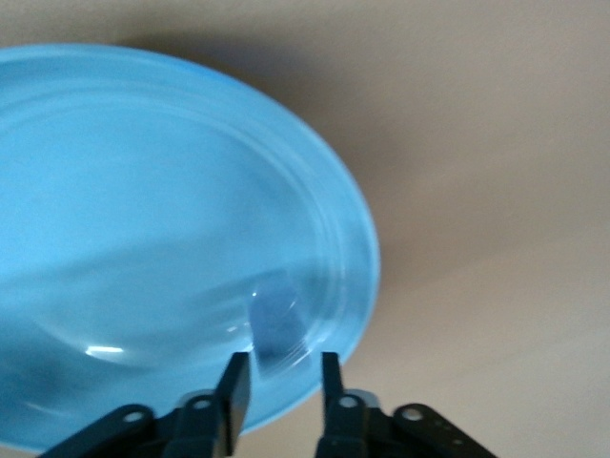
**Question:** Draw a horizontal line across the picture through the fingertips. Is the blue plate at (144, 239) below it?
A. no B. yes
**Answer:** A. no

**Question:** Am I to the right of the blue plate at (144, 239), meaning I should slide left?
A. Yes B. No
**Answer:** A. Yes

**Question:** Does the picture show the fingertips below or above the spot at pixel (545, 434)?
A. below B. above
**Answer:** B. above

